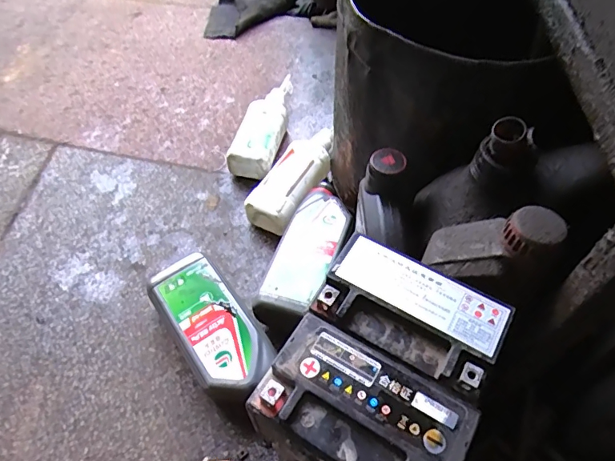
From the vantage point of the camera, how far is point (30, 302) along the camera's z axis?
0.659 m

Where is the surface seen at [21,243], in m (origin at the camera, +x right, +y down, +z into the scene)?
(-0.453, 0.021, 0.724)

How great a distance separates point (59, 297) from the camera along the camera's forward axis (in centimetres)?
65.7

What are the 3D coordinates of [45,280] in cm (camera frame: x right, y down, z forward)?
(-38.7, 7.4, 67.5)

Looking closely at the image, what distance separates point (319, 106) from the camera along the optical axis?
2.945ft

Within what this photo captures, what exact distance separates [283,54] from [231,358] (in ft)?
2.387

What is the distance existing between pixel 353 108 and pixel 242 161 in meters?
0.255

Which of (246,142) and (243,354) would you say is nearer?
(243,354)

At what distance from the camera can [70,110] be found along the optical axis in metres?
0.930

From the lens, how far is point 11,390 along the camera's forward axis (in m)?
0.574

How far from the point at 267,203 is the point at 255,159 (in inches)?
4.29

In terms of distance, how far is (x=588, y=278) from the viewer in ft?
1.054

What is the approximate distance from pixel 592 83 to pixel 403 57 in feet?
0.615

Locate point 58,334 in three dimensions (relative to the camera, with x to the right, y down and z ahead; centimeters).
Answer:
(-34.0, 14.2, 62.5)

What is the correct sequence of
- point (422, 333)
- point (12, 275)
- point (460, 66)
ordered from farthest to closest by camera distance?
point (12, 275) → point (460, 66) → point (422, 333)

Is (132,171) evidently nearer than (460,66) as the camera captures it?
No

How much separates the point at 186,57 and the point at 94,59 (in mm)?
244

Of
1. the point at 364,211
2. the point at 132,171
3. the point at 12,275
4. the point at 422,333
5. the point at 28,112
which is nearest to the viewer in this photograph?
the point at 422,333

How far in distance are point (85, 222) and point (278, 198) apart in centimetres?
32.3

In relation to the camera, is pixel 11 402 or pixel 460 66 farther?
pixel 11 402

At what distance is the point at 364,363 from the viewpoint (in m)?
0.339

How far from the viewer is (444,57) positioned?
44.5cm

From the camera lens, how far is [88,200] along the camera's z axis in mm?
768
